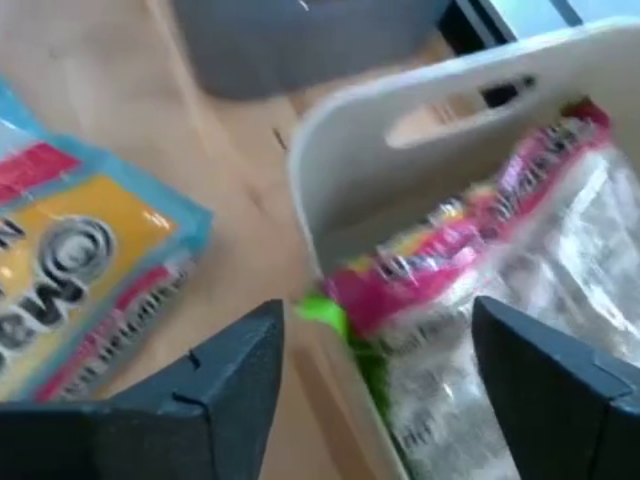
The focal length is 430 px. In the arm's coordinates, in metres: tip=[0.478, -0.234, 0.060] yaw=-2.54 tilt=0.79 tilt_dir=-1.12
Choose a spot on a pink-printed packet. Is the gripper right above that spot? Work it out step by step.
Pink-printed packet: at (468, 254)
Going straight down, the gripper lands at: (383, 313)
Offset right in the image ≈ 0.023 m
Offset up in the image ≈ 0.016 m
Image right, in the arm's axes = (cos(yaw), sin(yaw)) = (cos(-2.54), sin(-2.54)) = (-0.824, -0.566)
Image up, in the arm's axes = (-sin(yaw), cos(yaw)) = (0.566, -0.824)
Move = offset right × image right + offset up × image up = 0.023 × (-0.824, -0.566) + 0.016 × (0.566, -0.824) = (-0.010, -0.026) m
Target = tip + move = (0.478, -0.234) + (-0.010, -0.026) = (0.468, -0.260) m
Length of the move = √((-0.010)² + (-0.026)²) = 0.028 m
Lined up (within 0.02 m)? 0.028 ≥ 0.02, so no
